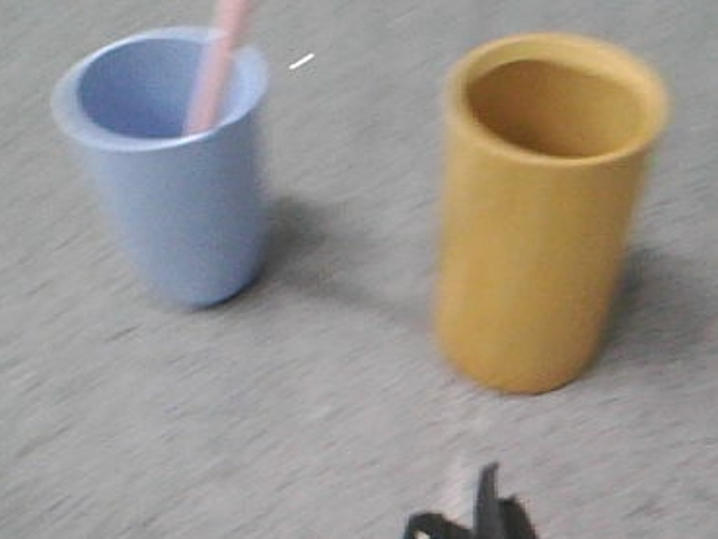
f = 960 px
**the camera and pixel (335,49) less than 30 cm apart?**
No

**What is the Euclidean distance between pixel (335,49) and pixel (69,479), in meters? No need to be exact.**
Around 0.32 m

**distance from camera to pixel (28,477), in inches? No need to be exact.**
Around 16 in

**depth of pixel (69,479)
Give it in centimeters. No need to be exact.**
Around 40 cm

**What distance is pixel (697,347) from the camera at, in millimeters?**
Around 432 mm

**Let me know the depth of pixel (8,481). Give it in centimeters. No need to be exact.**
Around 40 cm

